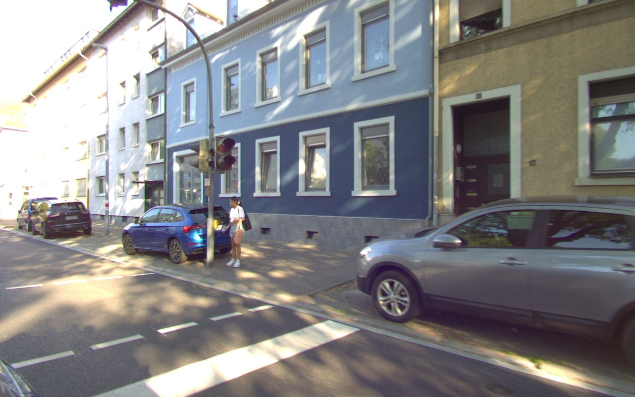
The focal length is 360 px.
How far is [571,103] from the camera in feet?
24.5

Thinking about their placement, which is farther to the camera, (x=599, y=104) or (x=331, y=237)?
(x=331, y=237)

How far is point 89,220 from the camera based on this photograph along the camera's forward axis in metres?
16.2

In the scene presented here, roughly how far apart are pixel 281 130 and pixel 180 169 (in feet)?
24.0

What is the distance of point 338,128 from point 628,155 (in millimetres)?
6681

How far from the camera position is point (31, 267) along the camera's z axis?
8684mm

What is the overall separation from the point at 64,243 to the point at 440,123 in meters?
14.9

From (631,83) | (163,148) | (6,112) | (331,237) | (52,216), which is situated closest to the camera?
(631,83)

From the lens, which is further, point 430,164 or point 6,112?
point 6,112

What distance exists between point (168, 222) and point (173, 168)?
8959 mm

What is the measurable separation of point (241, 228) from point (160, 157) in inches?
510

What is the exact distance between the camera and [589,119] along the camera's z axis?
7.27m

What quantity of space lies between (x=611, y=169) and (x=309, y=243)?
25.2 feet

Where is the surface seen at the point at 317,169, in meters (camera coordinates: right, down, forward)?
(-0.02, -0.97, 12.55)

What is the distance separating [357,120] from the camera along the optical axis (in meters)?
10.7

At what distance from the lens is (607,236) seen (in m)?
4.30

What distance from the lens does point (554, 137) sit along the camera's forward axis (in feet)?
25.0

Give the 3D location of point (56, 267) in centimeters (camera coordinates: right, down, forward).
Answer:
(-644, 166, 874)

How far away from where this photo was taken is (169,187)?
18.0 metres

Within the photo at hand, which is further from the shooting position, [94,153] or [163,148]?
[94,153]

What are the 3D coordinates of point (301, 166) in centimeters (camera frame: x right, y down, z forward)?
(-55, -105, 1216)

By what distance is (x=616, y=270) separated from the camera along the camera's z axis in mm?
3363

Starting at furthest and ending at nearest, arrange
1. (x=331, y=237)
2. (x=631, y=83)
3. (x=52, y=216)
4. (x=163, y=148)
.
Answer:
(x=163, y=148) > (x=52, y=216) > (x=331, y=237) > (x=631, y=83)
